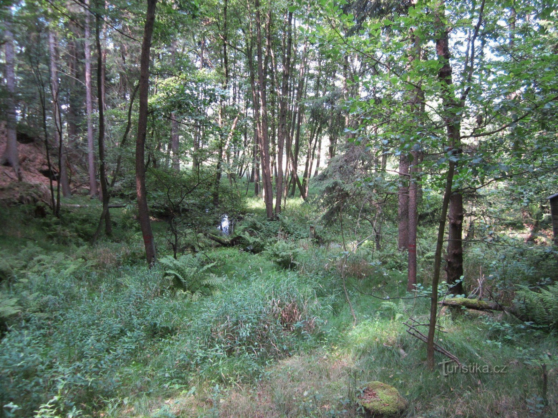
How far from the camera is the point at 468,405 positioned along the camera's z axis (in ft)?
9.69

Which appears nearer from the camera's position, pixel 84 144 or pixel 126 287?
pixel 126 287

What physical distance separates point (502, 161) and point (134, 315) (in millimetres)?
5727

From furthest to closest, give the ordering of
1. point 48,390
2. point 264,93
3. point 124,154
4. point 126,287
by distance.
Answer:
point 264,93
point 124,154
point 126,287
point 48,390

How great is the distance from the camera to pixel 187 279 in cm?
680

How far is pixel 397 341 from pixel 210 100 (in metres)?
7.77

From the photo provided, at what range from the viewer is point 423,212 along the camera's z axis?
1213 centimetres

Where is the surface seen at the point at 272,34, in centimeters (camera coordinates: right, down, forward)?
(-33, -945, 1684)

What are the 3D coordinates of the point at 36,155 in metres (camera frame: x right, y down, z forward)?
(-11.62, -2.59, 14.95)

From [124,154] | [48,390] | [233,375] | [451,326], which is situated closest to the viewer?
[48,390]

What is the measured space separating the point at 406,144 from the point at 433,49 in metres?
4.54

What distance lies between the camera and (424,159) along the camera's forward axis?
5820mm

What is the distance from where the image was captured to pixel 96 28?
28.2 feet

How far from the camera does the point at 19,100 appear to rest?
24.6 feet

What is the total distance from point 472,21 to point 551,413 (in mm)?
4593

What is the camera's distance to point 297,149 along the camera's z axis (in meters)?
22.4

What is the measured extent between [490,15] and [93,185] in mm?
17971

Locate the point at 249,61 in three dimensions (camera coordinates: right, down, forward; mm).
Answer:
(-1449, -7368, 15508)

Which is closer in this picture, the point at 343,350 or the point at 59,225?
the point at 343,350

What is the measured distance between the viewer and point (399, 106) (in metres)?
3.76

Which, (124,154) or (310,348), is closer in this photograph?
(310,348)

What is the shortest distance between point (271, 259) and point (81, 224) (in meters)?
7.42

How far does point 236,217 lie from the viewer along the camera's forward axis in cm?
1395
